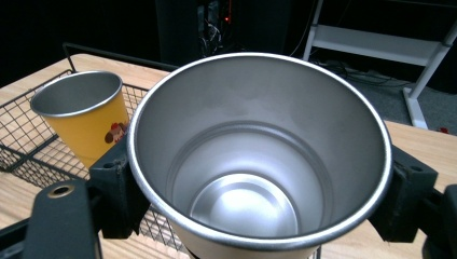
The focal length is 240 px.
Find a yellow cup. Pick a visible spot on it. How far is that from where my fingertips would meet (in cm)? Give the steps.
Where the fingertips would meet: at (246, 143), depth ≈ 11.2 cm
Yellow cup: at (85, 116), depth ≈ 21.5 cm
Forward = object depth − fingertip depth = 21.5 − 11.2 = 10.3 cm
Right of the fingertips ≈ -14.0 cm
Down from the fingertips ≈ -1.9 cm
Distance = √(forward² + right² + down²) = √(10.3² + (-14.0)² + (-1.9)²) = 17.5 cm
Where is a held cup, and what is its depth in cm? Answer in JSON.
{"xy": [259, 162], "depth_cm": 12.4}
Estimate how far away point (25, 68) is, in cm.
97.0
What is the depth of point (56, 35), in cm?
101.7
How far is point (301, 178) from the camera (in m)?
0.11
